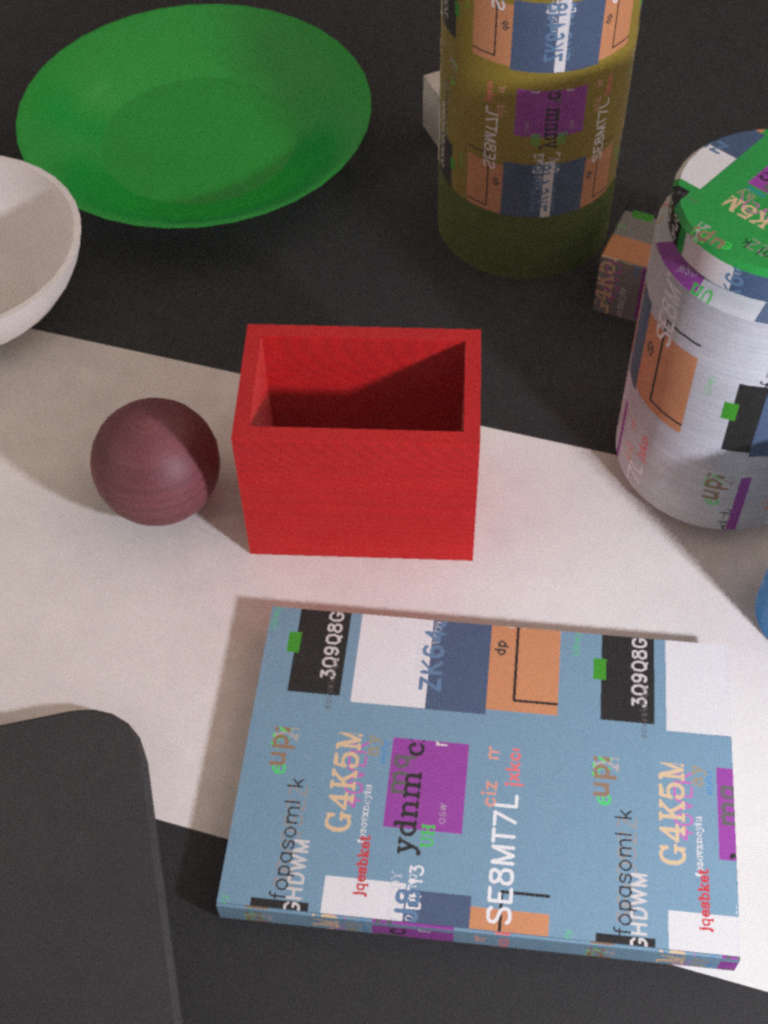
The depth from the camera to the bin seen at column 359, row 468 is 535 mm.
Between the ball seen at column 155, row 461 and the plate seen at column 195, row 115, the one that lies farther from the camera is the plate.
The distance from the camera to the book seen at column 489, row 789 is 507 mm.
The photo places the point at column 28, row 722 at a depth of 529 mm.
